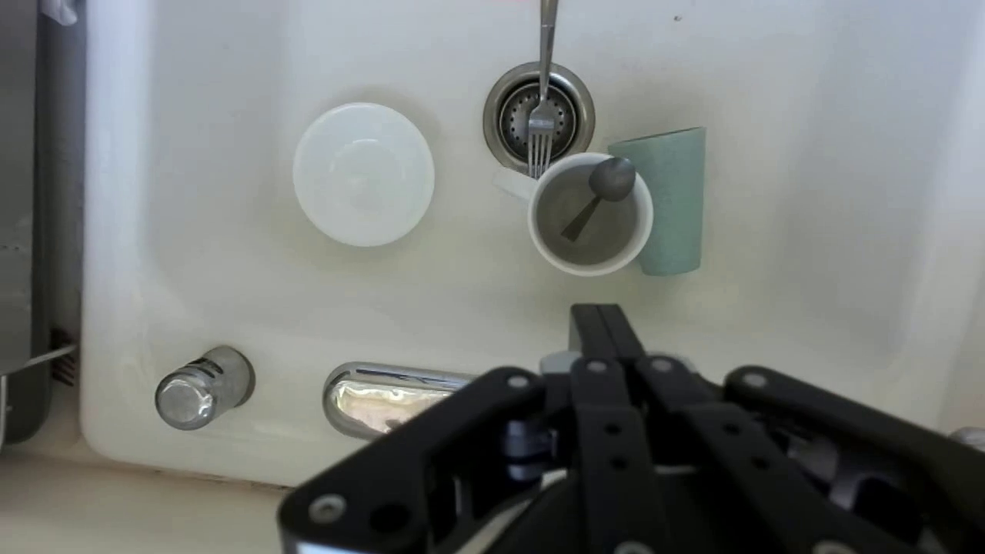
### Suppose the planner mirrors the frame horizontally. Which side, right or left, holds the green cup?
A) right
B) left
B) left

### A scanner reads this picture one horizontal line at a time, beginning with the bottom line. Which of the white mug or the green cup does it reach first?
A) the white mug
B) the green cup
A) the white mug

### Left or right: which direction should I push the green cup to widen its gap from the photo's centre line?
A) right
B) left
A) right

